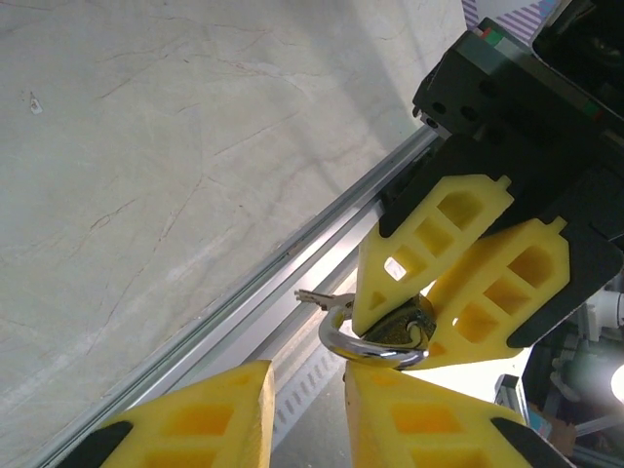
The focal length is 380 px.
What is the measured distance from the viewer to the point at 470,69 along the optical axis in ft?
0.360

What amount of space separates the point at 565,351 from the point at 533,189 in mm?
4148

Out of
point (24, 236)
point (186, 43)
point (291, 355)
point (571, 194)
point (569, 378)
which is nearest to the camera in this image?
point (571, 194)

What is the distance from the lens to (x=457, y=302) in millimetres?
115

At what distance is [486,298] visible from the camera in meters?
0.113

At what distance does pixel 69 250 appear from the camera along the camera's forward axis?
221mm

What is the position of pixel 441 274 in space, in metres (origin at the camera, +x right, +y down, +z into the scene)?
(0.041, 0.012, 0.116)

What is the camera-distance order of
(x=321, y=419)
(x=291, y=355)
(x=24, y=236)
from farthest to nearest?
(x=321, y=419) > (x=291, y=355) > (x=24, y=236)

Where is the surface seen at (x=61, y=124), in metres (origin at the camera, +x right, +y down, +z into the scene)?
(-0.139, -0.063, 0.216)

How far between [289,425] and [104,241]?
9.02 inches

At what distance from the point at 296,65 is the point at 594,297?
1272mm

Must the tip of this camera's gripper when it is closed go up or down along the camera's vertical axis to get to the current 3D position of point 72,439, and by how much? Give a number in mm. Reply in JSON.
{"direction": "down", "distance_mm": 86}

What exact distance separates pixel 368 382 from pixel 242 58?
0.285 m

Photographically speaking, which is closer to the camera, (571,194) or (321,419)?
(571,194)

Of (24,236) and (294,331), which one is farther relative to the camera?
(294,331)

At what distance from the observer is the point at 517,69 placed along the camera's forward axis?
10.6 centimetres

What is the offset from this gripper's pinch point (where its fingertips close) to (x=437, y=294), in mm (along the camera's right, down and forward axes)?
(41, -16, 31)

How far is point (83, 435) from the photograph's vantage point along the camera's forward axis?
228 mm

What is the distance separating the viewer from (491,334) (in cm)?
11.3

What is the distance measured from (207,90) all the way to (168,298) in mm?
152

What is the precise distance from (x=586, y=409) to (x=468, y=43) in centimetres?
412.1

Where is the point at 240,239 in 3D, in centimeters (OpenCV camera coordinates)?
(-5.2, 0.3, 30.3)

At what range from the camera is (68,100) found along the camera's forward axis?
218mm

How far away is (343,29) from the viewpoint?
38.0cm

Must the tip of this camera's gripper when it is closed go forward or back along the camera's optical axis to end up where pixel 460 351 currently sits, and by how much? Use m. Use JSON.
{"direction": "forward", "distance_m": 0.023}

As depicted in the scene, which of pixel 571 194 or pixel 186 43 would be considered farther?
pixel 186 43

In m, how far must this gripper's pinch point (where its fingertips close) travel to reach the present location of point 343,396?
0.334
